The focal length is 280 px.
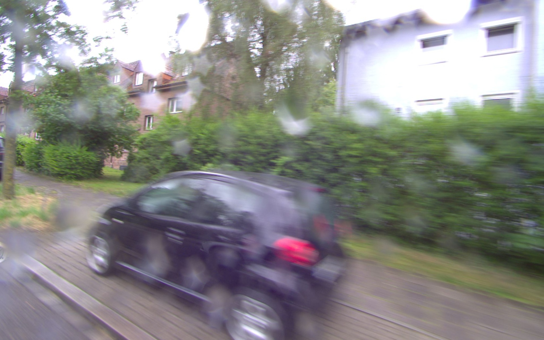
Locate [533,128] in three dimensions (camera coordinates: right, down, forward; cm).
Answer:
(453, -82, 486)

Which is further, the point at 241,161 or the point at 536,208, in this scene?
the point at 241,161

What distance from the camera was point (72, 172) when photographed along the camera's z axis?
1174cm

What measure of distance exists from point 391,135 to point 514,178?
2328 millimetres

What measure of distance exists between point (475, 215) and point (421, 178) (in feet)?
5.75

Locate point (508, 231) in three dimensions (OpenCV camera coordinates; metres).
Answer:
(4.56, 0.99, 5.42)

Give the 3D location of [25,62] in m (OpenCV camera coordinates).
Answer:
(-6.24, -2.79, 7.05)

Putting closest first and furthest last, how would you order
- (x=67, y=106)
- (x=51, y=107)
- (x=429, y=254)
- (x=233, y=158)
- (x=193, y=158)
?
(x=429, y=254) < (x=233, y=158) < (x=193, y=158) < (x=67, y=106) < (x=51, y=107)

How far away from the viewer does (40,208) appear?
5981mm

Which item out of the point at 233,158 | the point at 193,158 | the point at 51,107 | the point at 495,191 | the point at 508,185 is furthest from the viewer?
the point at 51,107

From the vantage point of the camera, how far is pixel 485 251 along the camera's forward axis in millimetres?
5755

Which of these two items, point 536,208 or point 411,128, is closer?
point 536,208

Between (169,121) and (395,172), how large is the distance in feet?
31.2

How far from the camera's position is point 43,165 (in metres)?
12.9

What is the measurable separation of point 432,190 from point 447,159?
4.27 ft

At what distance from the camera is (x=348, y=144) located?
693cm

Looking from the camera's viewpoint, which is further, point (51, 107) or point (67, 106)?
point (51, 107)

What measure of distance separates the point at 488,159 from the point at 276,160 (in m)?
4.84

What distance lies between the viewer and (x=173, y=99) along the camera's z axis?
20.6 metres

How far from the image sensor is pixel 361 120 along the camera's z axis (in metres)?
7.05

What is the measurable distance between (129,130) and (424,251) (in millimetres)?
13731

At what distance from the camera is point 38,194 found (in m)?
7.99

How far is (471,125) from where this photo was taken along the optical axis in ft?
18.2
